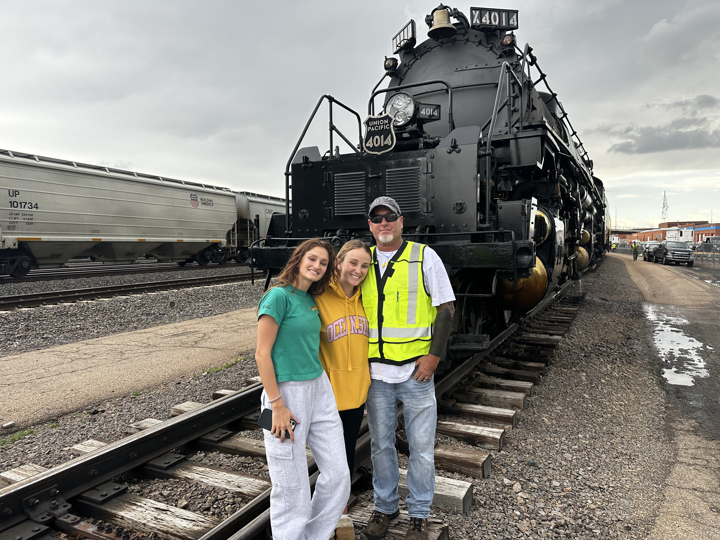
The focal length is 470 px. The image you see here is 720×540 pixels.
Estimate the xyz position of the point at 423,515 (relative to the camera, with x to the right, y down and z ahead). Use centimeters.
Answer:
(32, 126, 242)

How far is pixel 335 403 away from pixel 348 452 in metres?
0.47

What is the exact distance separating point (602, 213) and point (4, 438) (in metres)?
18.8

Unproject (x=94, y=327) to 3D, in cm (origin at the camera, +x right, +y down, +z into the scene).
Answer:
(-465, 100, 827)

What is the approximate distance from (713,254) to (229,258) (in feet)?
99.9

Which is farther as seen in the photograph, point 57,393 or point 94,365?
point 94,365

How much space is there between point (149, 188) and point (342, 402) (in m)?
18.0

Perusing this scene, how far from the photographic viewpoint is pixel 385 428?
2465 millimetres

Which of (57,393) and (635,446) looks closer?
(635,446)

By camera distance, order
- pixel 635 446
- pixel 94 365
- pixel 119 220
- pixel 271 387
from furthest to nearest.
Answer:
pixel 119 220 > pixel 94 365 > pixel 635 446 > pixel 271 387

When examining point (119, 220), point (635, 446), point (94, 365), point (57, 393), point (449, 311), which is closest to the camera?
point (449, 311)

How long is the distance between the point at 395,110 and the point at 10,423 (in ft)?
15.3

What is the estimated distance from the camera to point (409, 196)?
186 inches

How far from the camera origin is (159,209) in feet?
60.2

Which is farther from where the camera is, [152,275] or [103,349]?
[152,275]

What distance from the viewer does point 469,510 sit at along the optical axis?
277 cm

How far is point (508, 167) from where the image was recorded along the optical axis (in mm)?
5125

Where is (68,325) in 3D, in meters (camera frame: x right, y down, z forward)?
(-5.06, 0.97, 8.17)

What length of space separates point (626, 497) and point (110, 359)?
6035 millimetres

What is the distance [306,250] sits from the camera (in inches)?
84.7

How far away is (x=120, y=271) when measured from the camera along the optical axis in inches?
672

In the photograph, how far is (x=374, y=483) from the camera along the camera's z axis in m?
2.54

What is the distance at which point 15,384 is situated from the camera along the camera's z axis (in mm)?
5277
